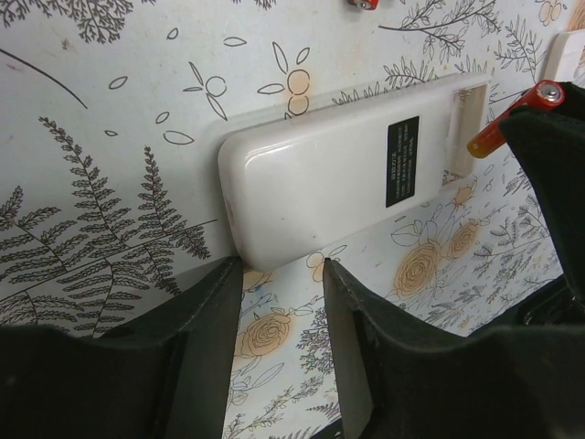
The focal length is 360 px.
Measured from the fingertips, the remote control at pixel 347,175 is 0.046 metres away.
